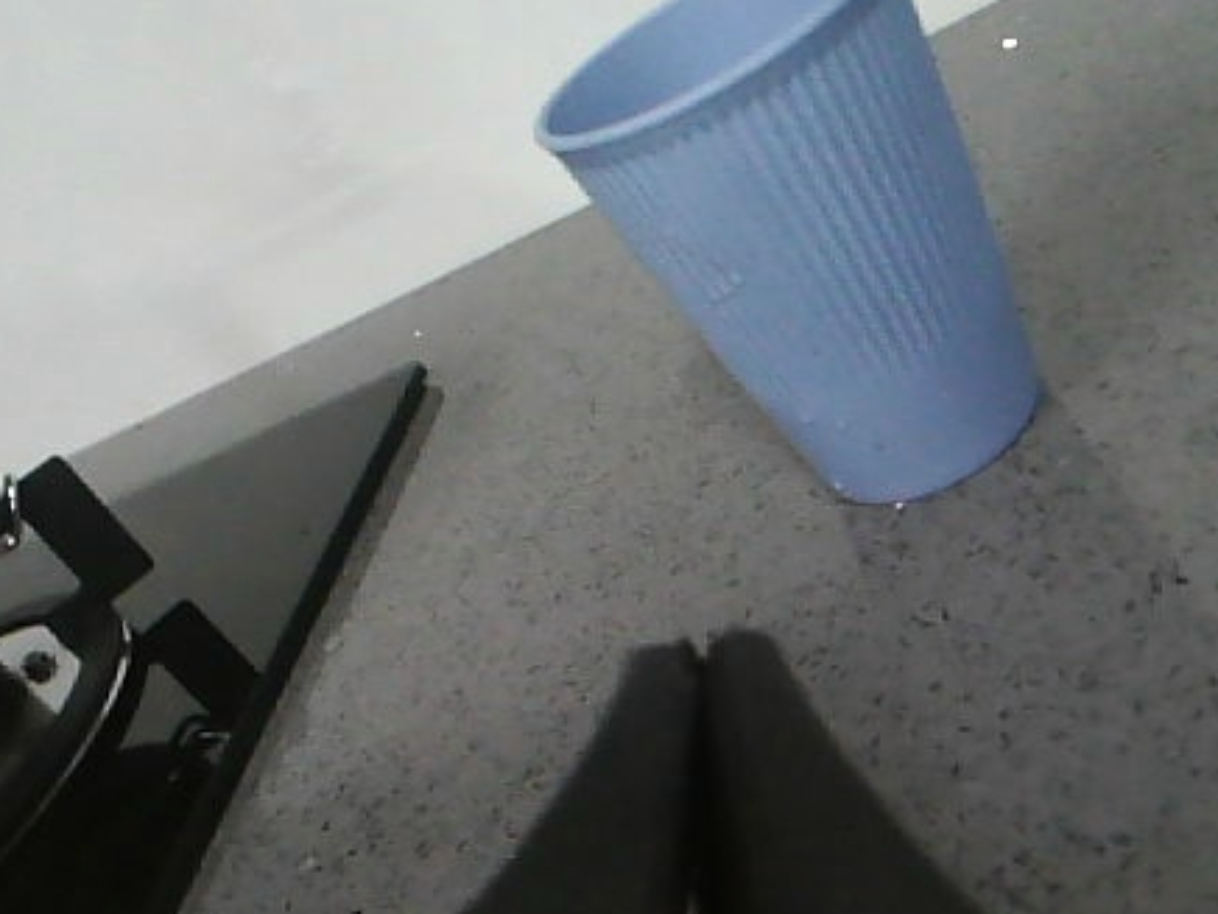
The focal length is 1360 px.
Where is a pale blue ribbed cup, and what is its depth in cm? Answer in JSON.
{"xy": [766, 143], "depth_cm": 24.5}
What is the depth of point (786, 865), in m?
0.08
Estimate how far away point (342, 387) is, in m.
0.56
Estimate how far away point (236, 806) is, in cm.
34.0
